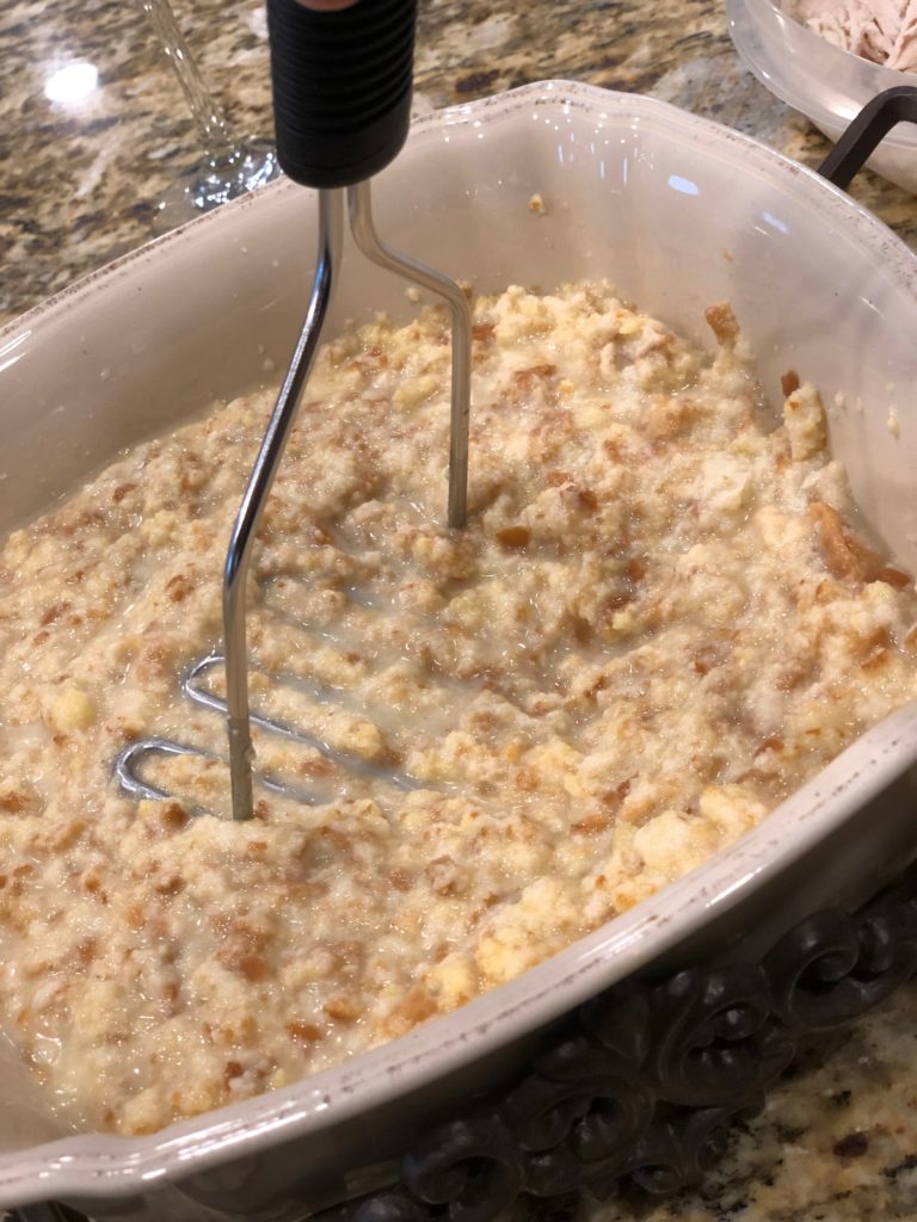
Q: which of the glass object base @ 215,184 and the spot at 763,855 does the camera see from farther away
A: glass object base @ 215,184
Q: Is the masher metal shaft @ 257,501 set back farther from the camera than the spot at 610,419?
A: No.
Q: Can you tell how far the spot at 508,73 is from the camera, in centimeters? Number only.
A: 62.1
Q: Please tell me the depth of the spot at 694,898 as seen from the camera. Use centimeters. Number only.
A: 35.3
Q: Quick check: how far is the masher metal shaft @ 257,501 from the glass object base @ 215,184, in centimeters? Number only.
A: 23.3
